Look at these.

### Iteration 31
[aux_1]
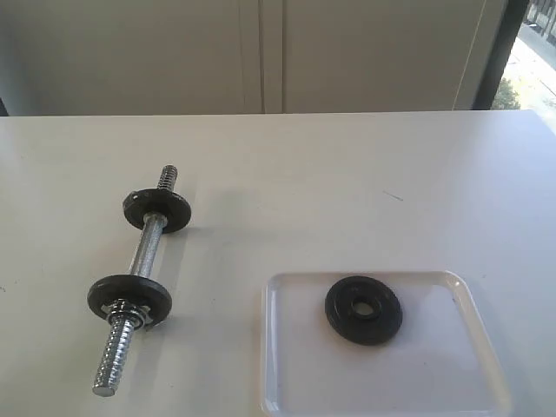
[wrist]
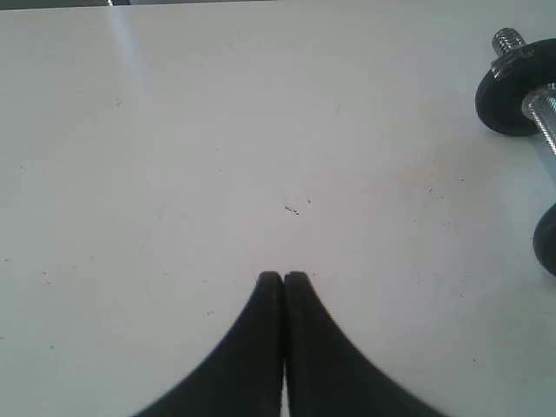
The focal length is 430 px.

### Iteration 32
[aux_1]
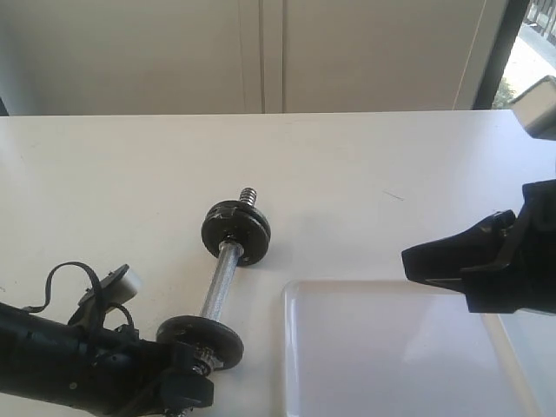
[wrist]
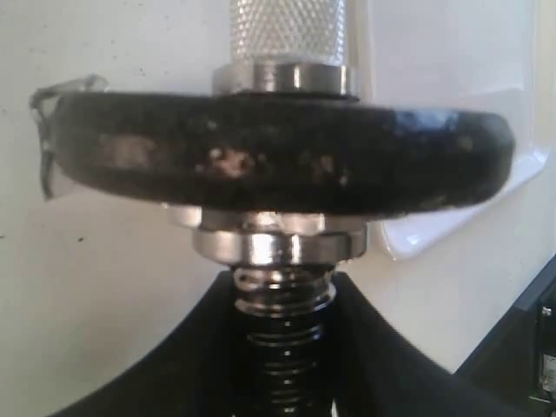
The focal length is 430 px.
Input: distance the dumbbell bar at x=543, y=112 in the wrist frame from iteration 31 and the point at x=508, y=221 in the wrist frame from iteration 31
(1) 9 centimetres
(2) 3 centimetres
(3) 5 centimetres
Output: 1
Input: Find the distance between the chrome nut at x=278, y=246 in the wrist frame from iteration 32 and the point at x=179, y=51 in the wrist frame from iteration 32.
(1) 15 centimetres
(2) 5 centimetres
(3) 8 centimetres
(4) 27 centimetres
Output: 3
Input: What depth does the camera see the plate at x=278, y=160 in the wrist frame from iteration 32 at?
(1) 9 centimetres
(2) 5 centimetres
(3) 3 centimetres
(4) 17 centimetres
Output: 2
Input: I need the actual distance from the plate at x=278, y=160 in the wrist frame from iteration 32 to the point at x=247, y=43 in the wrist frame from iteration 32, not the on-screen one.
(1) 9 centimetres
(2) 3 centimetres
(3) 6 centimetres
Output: 2
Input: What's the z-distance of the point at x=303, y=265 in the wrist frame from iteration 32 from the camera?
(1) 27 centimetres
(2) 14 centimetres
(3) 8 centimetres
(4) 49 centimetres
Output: 3
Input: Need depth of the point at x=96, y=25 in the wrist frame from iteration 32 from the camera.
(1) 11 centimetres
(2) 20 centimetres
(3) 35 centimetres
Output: 1
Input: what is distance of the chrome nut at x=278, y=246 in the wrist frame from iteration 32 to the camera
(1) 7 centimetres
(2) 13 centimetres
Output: 1
